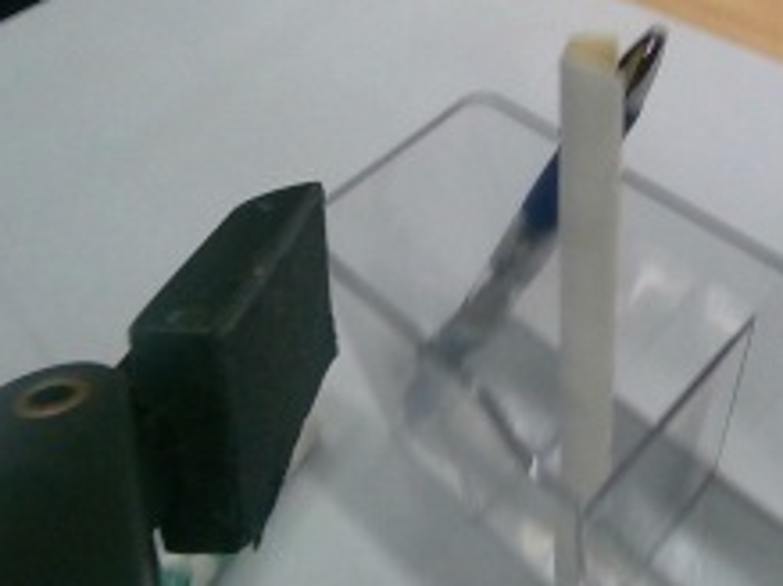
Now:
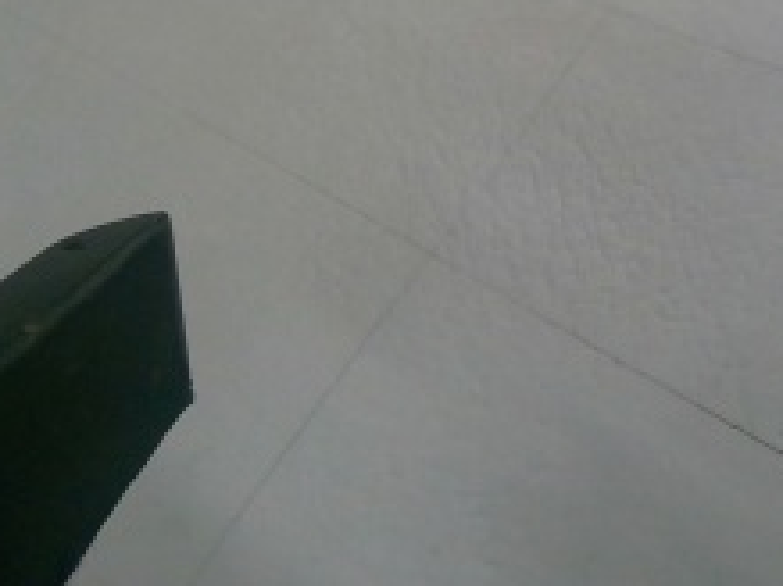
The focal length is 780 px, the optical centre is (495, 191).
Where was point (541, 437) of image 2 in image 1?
out of view
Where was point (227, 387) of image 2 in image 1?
out of view
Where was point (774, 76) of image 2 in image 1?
out of view
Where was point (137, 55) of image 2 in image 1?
out of view
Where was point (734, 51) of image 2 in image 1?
out of view
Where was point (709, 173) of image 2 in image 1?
out of view
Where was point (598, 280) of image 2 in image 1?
out of view
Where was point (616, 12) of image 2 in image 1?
out of view
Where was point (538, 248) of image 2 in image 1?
out of view
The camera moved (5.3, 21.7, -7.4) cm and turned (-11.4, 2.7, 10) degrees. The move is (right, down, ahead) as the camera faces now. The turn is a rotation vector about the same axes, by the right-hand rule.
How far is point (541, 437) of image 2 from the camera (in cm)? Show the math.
Same point in image 1: out of view, so can't triangulate
Depth by eye ≈ 17.3 cm
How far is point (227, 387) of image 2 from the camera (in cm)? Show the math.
Same point in image 1: out of view, so can't triangulate
Depth by eye ≈ 19.2 cm
